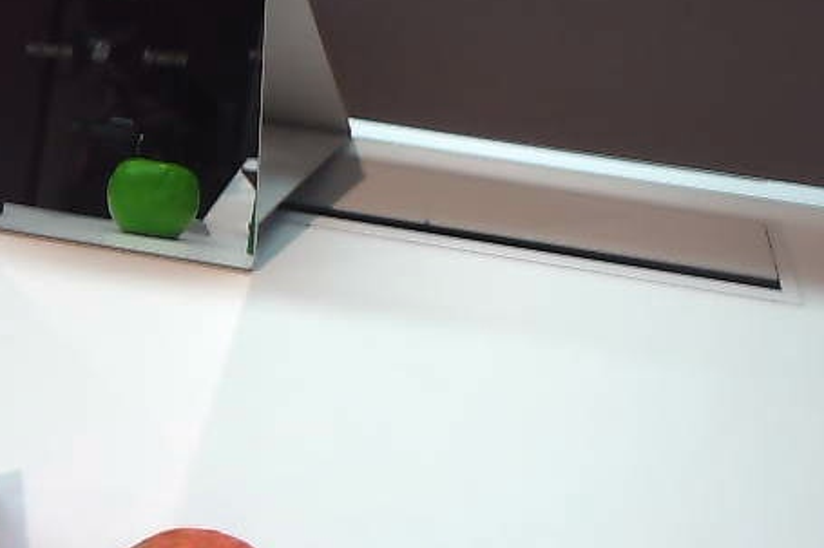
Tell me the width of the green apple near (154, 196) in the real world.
5.6 cm
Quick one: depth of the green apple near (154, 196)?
50.8 cm
